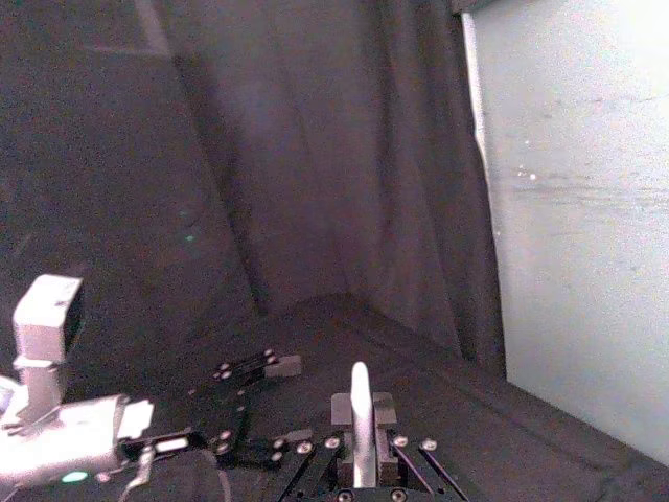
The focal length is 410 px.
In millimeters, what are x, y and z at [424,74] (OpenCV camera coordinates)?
(159, -310, 719)

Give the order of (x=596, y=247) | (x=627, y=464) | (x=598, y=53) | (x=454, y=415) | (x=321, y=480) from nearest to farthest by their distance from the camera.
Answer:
1. (x=321, y=480)
2. (x=627, y=464)
3. (x=454, y=415)
4. (x=598, y=53)
5. (x=596, y=247)

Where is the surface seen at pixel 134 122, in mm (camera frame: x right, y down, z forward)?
(-316, -204, 648)

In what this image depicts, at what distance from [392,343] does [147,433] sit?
0.36 meters

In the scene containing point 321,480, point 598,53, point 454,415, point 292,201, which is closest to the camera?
point 321,480

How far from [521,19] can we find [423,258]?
0.43m

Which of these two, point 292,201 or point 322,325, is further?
point 292,201

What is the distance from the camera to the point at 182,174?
689 millimetres

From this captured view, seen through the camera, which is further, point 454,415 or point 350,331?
point 350,331

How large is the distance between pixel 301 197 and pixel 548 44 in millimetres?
458

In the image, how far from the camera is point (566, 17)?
1.863 ft

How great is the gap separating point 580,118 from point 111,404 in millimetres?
679

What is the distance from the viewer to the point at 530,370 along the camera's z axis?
0.85 m

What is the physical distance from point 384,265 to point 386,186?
156 millimetres

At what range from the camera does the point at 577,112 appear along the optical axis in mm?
598

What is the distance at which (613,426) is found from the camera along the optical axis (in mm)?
721

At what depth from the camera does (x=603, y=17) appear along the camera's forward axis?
52.9 cm

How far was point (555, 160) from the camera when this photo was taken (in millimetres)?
652

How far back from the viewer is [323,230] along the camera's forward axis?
79.2cm

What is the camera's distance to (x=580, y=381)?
29.58 inches

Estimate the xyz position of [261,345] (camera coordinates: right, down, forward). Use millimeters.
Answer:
(-121, 159, 693)

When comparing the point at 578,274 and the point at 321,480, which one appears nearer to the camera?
the point at 321,480

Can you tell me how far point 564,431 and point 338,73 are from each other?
0.61 meters
